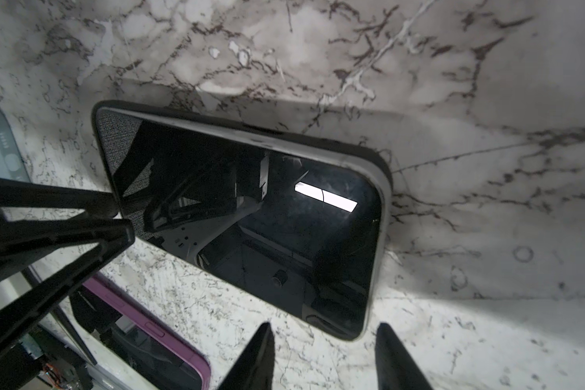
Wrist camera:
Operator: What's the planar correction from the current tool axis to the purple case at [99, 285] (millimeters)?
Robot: 180 mm left and 73 mm down
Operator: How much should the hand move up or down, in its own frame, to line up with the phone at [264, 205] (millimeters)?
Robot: 33 mm up
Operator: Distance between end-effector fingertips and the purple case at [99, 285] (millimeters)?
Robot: Approx. 217 mm
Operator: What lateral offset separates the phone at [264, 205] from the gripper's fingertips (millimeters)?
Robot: 24 mm left
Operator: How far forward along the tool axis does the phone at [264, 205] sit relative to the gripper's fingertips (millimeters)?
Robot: Approx. 33 mm
